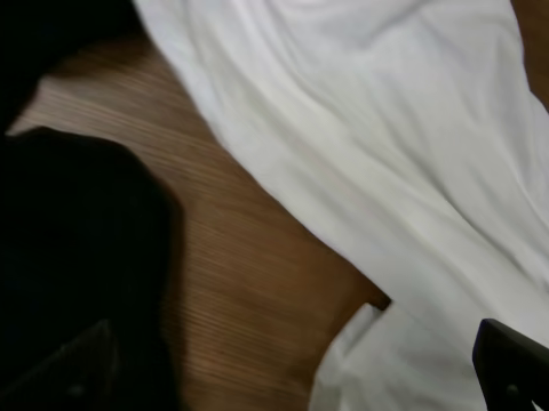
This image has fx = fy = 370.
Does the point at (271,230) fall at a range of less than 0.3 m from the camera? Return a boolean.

True

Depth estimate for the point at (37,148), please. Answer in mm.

Approximately 204 mm.

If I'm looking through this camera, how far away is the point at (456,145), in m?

Approximately 0.260 m.

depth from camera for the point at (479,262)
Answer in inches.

Approximately 10.3 in.

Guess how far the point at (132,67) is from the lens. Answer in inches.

Approximately 8.8 in.

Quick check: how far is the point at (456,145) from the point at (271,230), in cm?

Approximately 14.8 cm.

